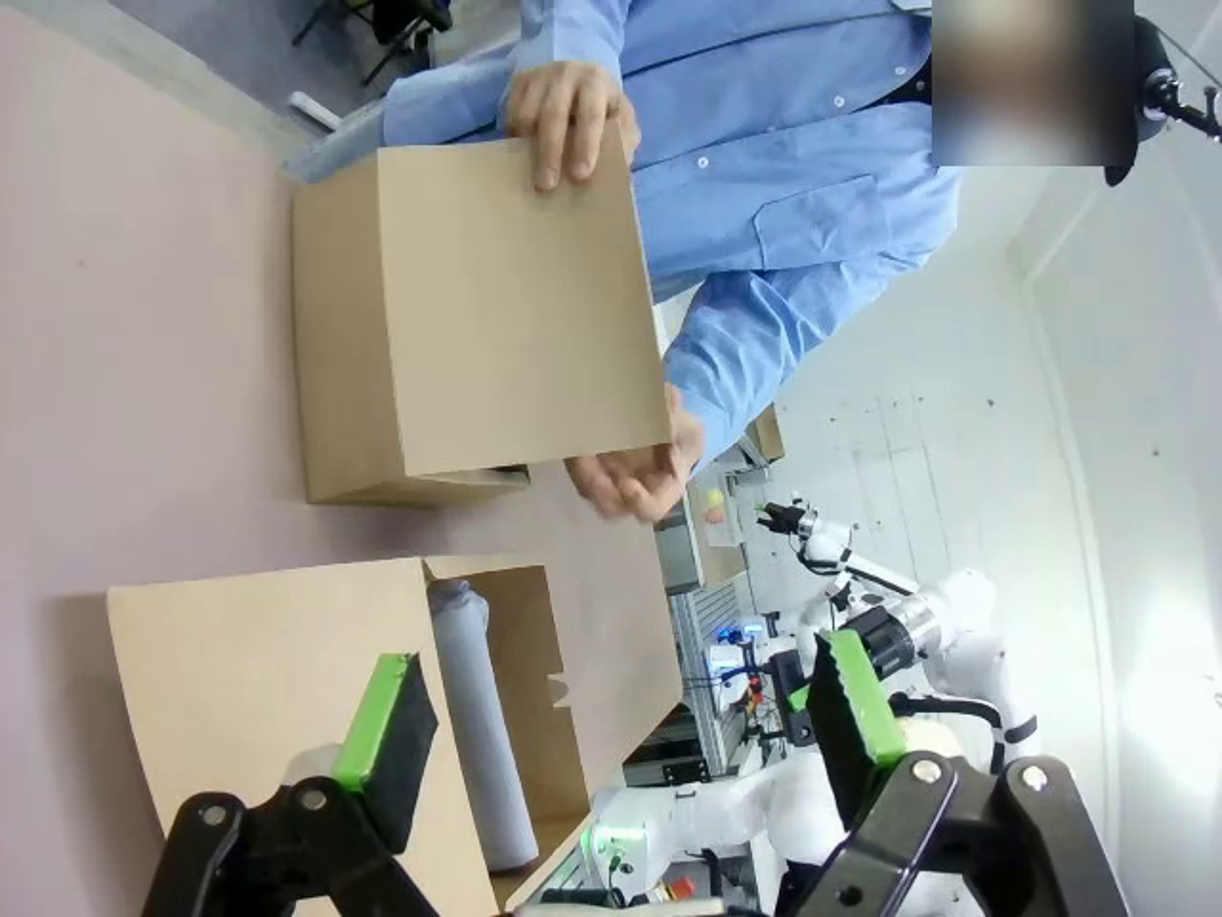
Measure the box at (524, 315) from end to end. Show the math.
True size ≈ 24.6 cm
Edge pixels: (296, 335), (650, 305)
Apparent size = √((650 − 296)² + (335 − 305)²) = 355 px
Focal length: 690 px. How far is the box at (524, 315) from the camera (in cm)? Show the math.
Depth = focal length × true size ÷ apparent size = 690 × 24.6 ÷ 355 = 47.8 cm
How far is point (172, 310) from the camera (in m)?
0.34
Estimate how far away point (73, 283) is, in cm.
27.5
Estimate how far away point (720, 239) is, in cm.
62.9
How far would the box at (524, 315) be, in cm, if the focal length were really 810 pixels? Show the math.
Depth = focal length × true size ÷ apparent size = 810 × 24.6 ÷ 355 = 56.1 cm
